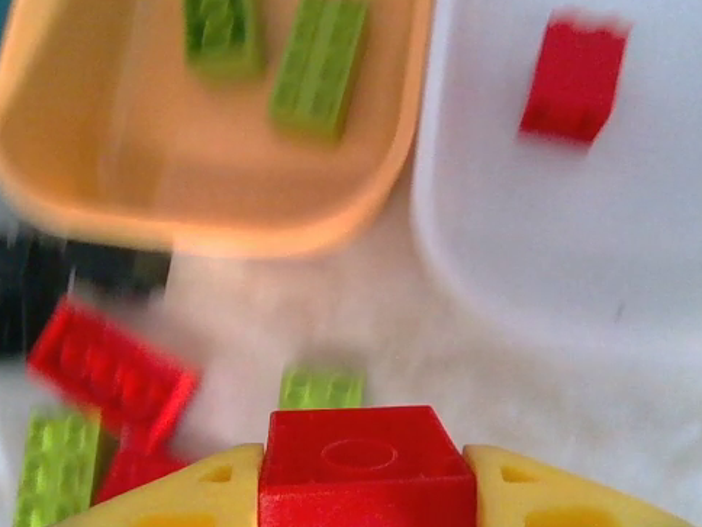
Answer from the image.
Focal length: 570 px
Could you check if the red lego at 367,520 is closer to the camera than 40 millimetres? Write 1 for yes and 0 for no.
0
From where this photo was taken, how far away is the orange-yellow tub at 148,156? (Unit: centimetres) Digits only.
27.0
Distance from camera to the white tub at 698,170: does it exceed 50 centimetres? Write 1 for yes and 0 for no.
0
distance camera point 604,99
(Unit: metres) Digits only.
0.218
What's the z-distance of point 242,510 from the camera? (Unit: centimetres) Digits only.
6.9
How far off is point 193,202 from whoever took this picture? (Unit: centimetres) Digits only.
26.3
